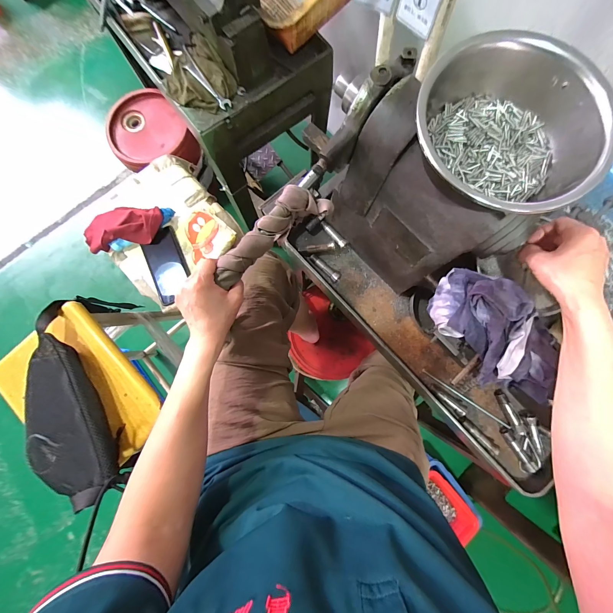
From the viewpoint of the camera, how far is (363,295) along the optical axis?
22.91 inches

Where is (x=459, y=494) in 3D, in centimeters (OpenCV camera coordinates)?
(55.4, 68.2, 100.5)

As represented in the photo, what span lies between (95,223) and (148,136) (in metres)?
0.645

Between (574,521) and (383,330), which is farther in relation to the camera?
(383,330)

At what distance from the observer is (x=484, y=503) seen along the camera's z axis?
98.4 cm

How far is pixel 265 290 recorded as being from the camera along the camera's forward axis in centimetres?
45.8

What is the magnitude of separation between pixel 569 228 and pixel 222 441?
0.514 metres

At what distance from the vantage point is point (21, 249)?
127.2 cm

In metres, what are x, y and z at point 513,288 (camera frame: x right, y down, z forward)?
(0.249, -0.022, 0.333)

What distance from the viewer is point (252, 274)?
45.8cm

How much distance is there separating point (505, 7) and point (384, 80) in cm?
51.2

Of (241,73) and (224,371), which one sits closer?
(224,371)

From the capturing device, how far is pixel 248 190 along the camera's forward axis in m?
0.909

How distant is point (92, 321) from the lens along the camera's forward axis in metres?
0.561

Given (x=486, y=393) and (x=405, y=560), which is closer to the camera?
(x=405, y=560)

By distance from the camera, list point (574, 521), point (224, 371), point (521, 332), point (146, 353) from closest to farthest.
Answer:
point (574, 521), point (521, 332), point (224, 371), point (146, 353)

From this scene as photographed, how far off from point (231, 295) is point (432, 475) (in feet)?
3.646

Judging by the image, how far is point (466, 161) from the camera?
30.0 centimetres

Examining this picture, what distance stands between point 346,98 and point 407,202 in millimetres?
166

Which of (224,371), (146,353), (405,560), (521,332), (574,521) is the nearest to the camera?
(405,560)

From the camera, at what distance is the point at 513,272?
1.350 ft

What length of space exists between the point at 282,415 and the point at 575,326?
0.371m

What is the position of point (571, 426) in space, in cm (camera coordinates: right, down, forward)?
(26.0, 11.8, 27.2)
